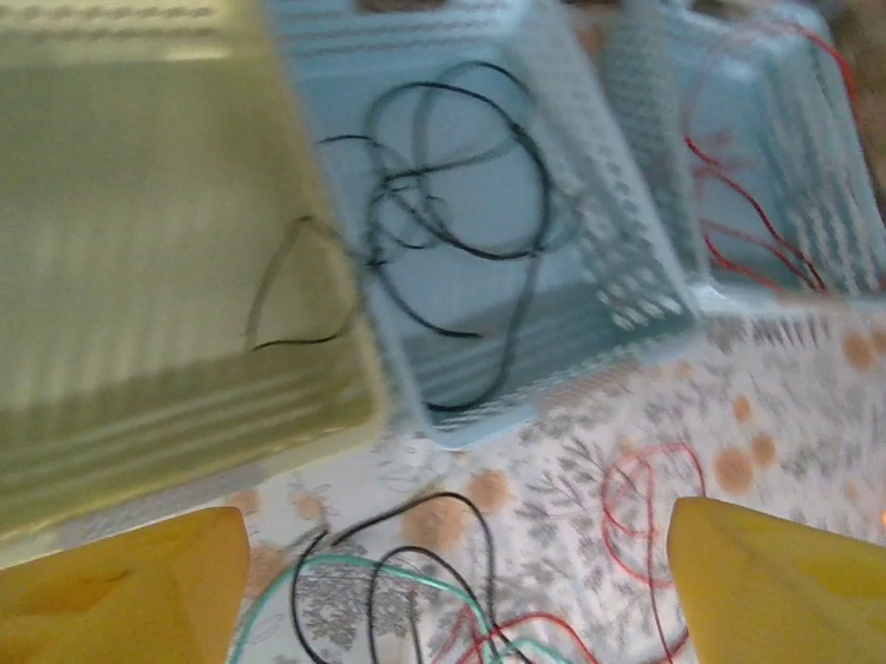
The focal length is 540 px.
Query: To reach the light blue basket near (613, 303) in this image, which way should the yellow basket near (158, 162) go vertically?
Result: down
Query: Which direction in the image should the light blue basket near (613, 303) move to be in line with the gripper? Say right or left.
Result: left
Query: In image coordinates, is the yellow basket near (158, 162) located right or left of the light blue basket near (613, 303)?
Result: left
